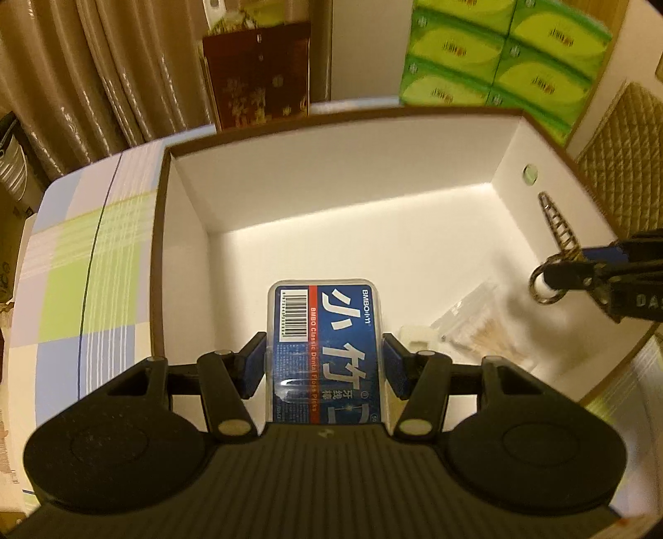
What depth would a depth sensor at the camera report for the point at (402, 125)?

0.231 m.

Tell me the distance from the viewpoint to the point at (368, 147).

Looks like 0.253 m.

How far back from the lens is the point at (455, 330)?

Looks like 0.238 m.

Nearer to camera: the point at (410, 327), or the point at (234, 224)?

That would be the point at (410, 327).

